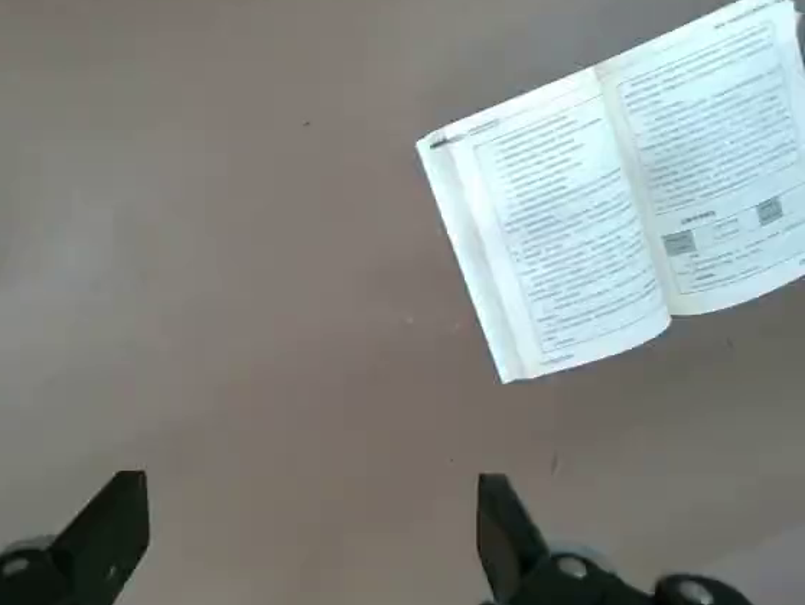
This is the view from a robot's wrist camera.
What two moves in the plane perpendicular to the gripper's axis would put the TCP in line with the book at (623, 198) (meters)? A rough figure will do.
Right: 0.24 m and up: 0.10 m.
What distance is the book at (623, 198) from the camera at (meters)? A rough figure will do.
0.47 m.
